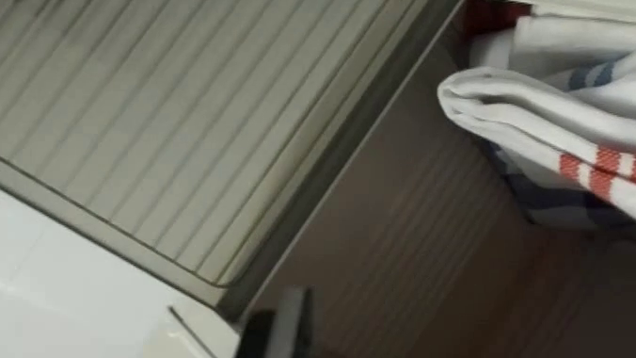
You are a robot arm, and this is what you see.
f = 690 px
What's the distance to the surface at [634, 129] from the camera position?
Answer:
264 mm
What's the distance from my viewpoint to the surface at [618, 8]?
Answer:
276 mm
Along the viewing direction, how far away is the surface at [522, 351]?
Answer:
507 mm
